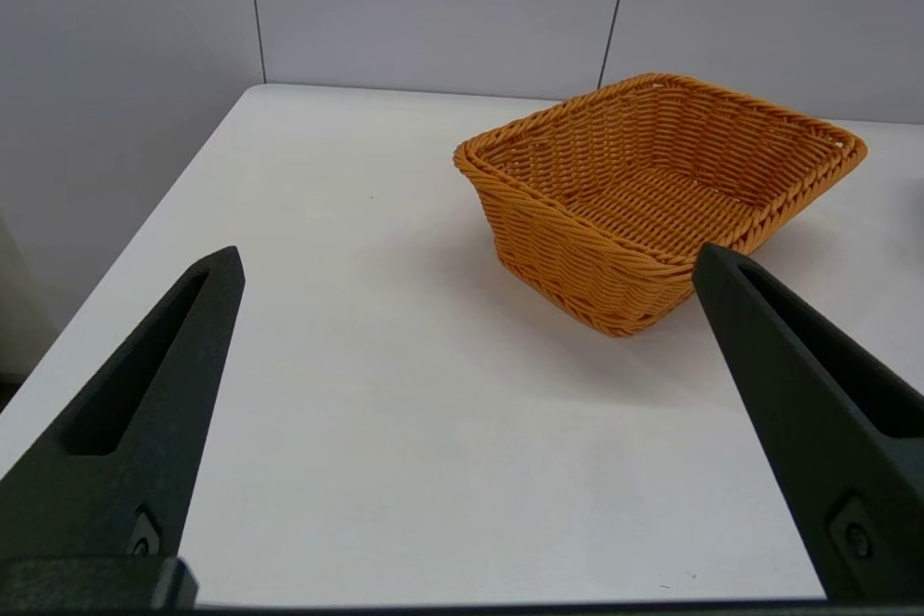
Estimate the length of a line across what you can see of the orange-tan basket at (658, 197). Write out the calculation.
Physical size ≈ 27.2 cm
Edge pixels: (500, 260), (810, 116)
Size in pixels = √((810 − 500)² + (260 − 116)²) = 342 px
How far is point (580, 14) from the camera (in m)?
0.650
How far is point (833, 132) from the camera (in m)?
0.454
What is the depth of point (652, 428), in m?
0.347
